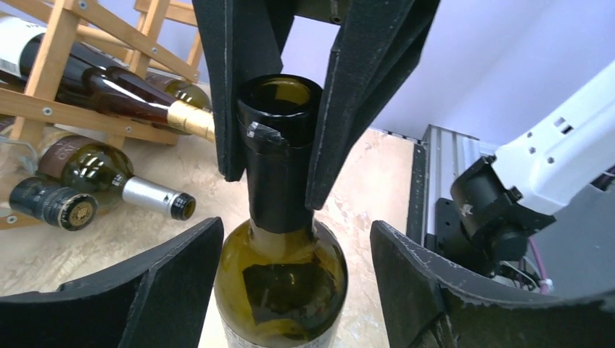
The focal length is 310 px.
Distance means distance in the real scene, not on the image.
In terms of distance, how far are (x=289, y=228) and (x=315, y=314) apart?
0.05 meters

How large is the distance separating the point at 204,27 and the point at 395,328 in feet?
0.38

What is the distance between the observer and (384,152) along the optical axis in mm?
557

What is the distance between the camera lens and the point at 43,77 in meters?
0.28

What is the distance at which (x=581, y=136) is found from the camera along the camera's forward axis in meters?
0.24

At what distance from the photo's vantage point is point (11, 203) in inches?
8.67

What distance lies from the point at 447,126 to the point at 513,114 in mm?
113

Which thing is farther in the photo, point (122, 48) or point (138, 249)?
point (122, 48)

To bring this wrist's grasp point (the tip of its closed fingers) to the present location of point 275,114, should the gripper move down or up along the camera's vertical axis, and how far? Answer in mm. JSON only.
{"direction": "up", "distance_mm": 43}

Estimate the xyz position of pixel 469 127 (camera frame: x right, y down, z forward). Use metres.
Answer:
(0.306, -0.092, 0.602)

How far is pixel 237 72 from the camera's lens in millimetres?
100

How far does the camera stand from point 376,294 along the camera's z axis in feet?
1.21

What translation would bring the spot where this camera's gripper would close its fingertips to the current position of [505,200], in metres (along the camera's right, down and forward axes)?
(0.186, -0.001, 0.139)

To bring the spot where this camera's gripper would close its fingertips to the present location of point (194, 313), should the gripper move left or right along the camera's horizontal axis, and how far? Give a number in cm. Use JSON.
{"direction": "left", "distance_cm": 3.5}

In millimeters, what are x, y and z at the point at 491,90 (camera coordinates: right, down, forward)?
(313, -148, 540)

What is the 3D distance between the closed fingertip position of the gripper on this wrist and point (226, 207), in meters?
0.30

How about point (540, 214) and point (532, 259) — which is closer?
point (540, 214)

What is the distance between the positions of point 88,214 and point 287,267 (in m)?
0.18

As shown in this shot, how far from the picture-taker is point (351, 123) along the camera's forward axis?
0.10 metres

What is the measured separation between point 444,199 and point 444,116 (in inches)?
8.09

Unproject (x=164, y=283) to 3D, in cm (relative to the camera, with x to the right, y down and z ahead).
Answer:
(-4.2, 3.1, 8.9)

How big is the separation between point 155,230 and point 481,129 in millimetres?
581

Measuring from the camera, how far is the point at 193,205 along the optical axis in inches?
13.05

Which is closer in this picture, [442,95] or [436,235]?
[436,235]

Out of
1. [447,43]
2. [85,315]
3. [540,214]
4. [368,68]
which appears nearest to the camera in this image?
[85,315]

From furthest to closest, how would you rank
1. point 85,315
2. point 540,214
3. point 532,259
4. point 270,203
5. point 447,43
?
point 447,43
point 532,259
point 540,214
point 270,203
point 85,315

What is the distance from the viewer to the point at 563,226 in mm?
471
